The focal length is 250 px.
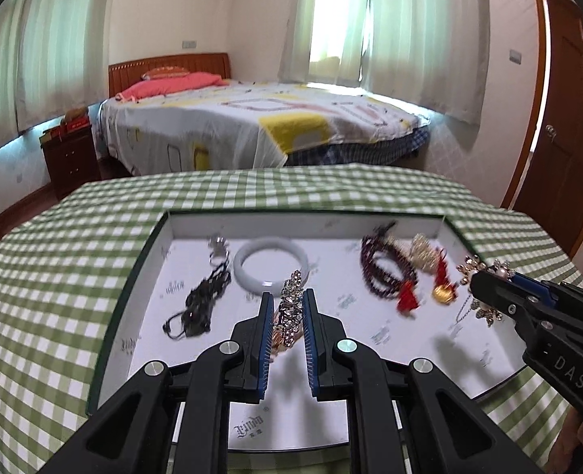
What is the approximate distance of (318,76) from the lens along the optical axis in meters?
1.63

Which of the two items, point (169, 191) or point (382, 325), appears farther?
point (169, 191)

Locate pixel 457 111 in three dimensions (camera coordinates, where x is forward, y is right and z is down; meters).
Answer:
(1.154, 1.056, -0.797)

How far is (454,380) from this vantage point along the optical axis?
139mm

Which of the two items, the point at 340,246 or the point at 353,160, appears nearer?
the point at 340,246

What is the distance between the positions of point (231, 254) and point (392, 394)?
203 millimetres

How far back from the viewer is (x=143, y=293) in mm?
176

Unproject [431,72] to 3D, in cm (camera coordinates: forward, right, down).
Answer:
(112.4, 89.5, -104.9)

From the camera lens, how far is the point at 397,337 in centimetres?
17.5

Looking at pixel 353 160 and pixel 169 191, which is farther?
pixel 353 160

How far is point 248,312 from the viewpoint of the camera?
18.9 centimetres

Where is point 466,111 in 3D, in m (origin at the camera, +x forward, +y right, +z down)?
(1.109, 1.099, -0.787)

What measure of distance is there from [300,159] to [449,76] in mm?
1383

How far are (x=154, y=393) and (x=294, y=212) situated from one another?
218 millimetres

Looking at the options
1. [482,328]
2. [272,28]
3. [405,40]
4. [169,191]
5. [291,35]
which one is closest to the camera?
[482,328]

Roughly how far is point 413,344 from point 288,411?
111 mm

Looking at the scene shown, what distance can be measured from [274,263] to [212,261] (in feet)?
0.20

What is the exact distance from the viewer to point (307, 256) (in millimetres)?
246

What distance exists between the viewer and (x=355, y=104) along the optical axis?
1.03 m

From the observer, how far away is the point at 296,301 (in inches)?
5.12

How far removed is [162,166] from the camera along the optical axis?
0.81 metres

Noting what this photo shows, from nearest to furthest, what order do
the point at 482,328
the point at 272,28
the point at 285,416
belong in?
the point at 285,416, the point at 482,328, the point at 272,28

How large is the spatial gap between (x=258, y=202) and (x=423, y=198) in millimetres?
266
